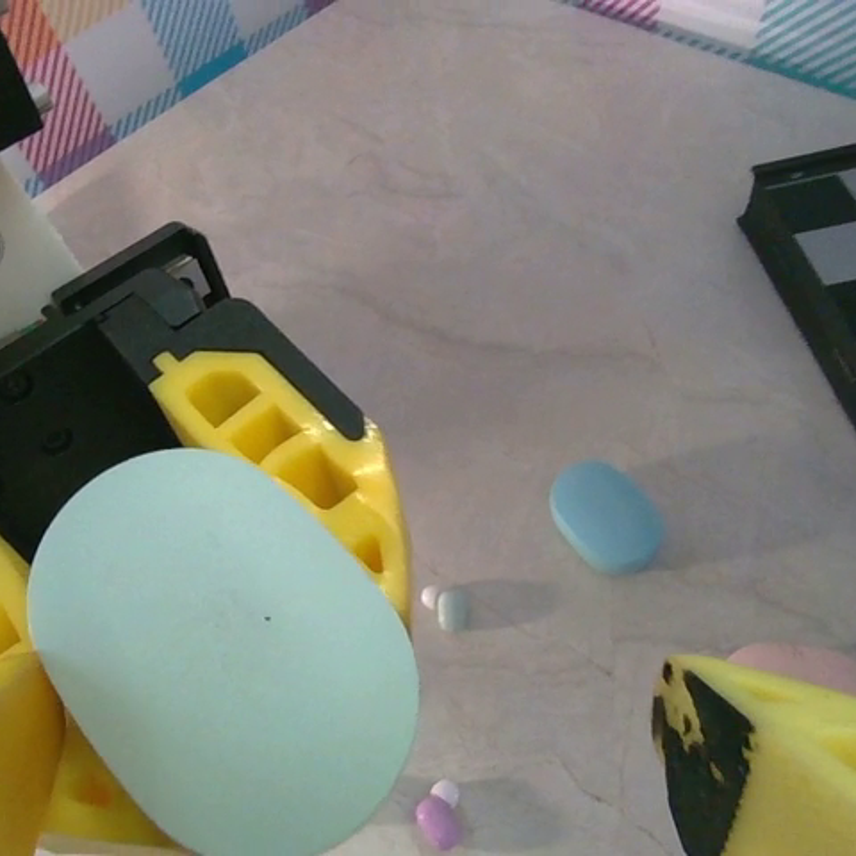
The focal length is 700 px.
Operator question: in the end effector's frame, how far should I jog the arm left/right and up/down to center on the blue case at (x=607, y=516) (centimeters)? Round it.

12 centimeters to the right; 12 centimeters down

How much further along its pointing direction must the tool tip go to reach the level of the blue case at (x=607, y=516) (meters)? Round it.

0.22 meters

